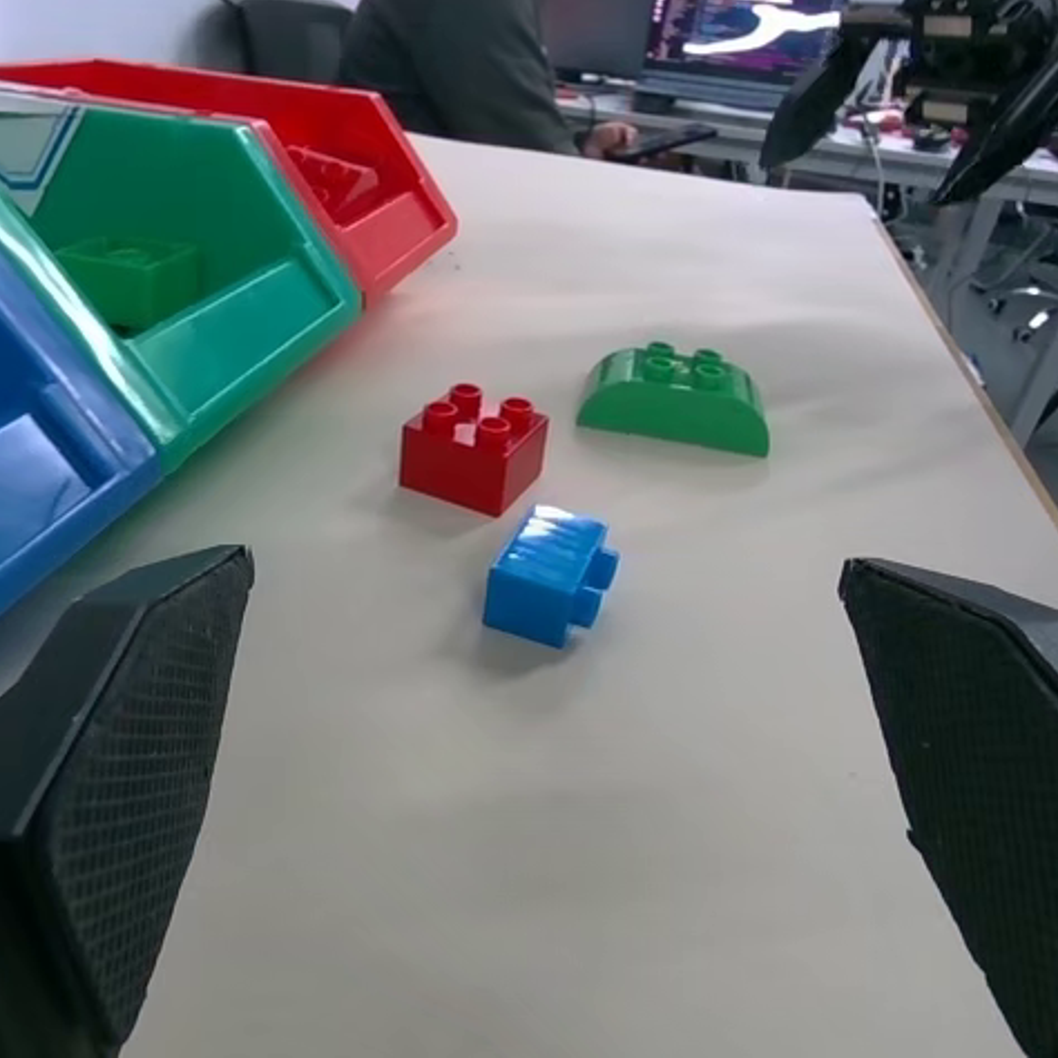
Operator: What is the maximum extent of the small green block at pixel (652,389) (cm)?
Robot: 5.7 centimetres
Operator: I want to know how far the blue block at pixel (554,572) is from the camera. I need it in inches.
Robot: 7.4 inches
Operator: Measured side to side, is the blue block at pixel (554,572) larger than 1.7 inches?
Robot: No
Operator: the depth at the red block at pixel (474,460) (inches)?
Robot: 9.1 inches
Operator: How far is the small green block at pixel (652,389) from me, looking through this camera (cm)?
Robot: 28.2 centimetres
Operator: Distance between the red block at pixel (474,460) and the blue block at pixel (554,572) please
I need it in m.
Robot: 0.054 metres
